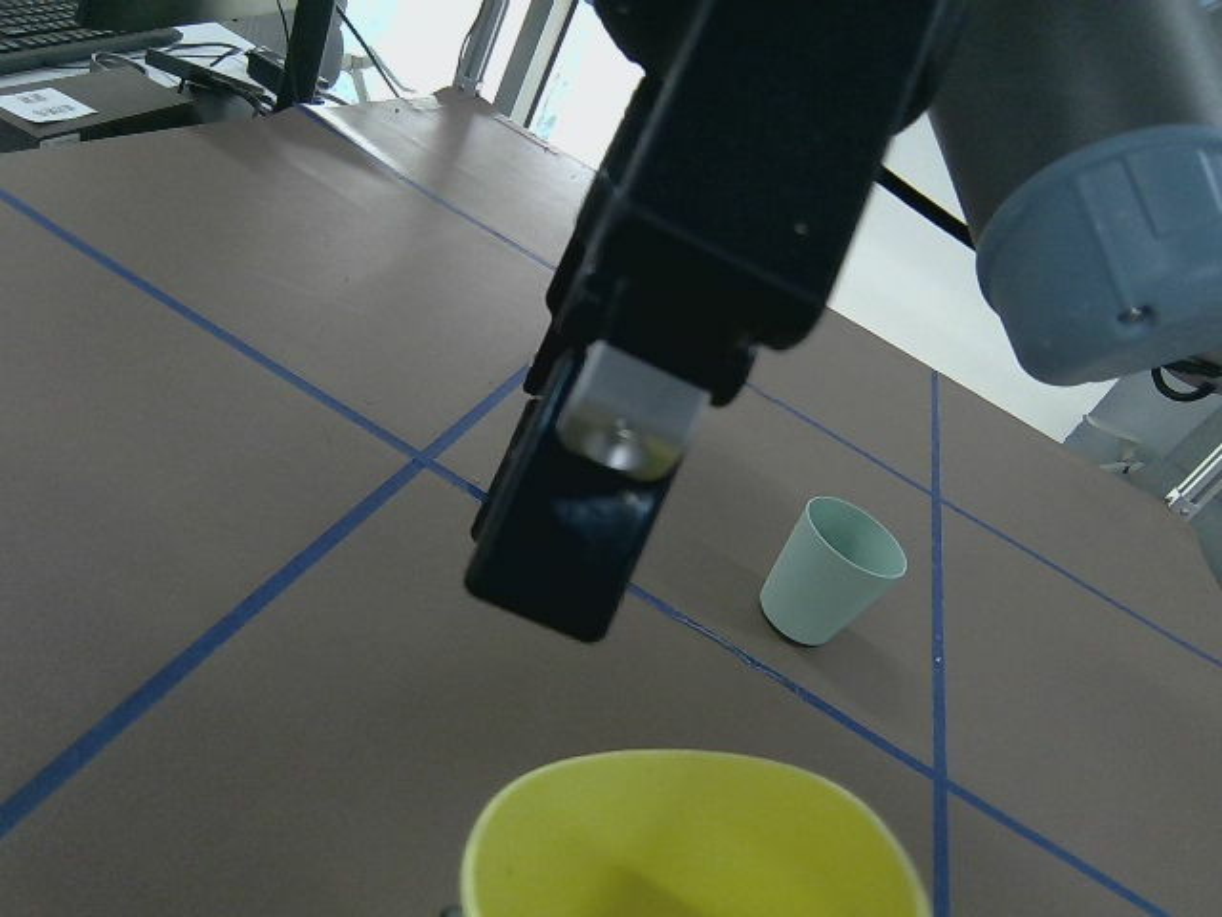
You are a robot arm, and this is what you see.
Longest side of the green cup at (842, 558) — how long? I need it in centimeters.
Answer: 10.5 cm
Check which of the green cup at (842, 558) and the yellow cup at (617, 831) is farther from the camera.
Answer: the green cup
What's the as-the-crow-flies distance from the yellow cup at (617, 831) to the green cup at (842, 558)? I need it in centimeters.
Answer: 41.9 cm
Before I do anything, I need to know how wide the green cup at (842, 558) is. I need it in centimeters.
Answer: 6.9 cm
